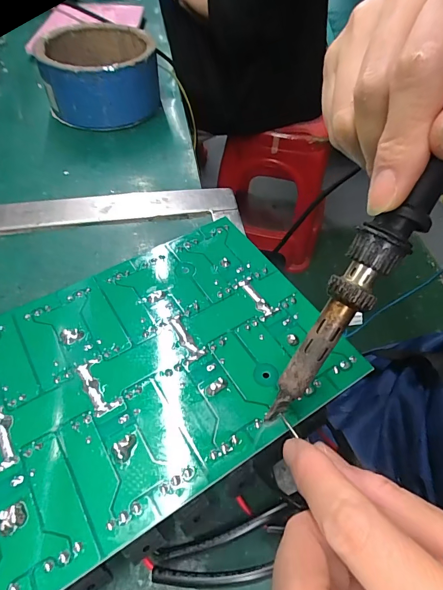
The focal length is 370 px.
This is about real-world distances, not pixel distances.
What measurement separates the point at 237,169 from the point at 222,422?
111.5cm

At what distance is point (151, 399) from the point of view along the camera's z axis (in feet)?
0.551

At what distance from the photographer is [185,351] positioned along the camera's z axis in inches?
7.15

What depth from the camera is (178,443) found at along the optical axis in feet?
0.515

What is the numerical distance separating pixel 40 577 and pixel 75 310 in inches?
4.49

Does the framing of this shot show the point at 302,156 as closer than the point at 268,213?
Yes

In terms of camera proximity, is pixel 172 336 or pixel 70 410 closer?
pixel 70 410

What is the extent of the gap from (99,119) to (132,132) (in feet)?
0.114

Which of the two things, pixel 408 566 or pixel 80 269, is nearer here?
pixel 408 566

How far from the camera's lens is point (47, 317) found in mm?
194

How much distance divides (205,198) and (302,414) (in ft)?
0.737

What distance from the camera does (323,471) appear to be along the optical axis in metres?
0.125

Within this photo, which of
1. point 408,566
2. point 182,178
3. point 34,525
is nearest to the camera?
point 408,566

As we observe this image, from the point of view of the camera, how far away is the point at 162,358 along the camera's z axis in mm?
180

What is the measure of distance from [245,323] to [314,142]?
0.930 meters

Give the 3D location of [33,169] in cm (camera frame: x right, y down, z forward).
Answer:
(-17.9, -12.0, 35.2)

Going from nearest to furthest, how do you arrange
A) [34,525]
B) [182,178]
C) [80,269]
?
[34,525] → [80,269] → [182,178]

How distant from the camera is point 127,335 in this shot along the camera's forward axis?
0.614 ft

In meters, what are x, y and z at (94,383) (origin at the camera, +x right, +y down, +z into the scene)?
(-0.059, 0.041, 0.172)

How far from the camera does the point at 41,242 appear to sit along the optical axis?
302 millimetres

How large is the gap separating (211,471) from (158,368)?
0.170 ft

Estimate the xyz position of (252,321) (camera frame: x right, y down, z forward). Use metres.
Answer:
(0.016, 0.014, 0.191)

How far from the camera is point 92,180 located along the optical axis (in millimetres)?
345
